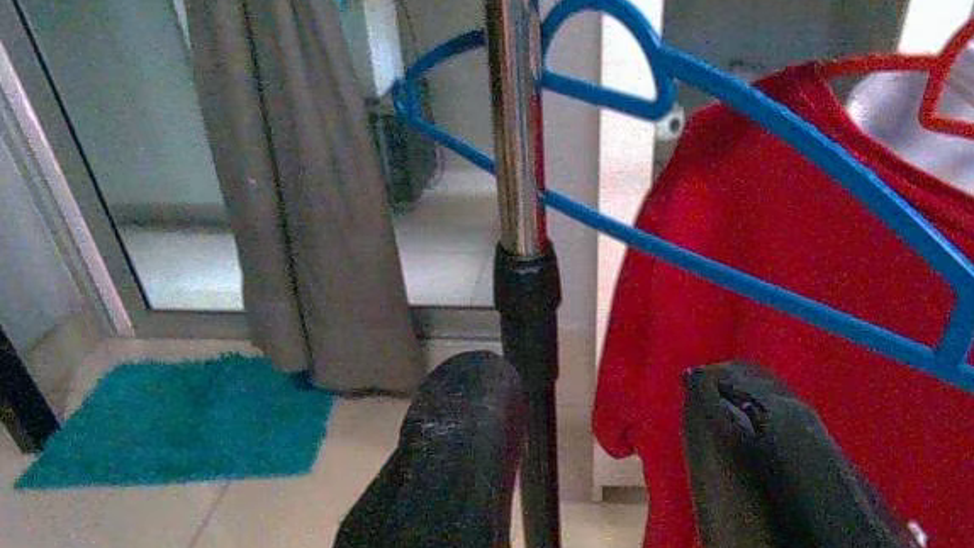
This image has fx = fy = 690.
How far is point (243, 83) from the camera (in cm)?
101.7
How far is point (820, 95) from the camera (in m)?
0.330
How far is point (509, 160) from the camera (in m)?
0.282
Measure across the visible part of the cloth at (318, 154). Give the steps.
Actual size ≈ 25.9 cm
Edge pixels: (220, 178), (372, 142)
Size in the image = √((372 − 220)² + (178 − 142)²) = 156 px
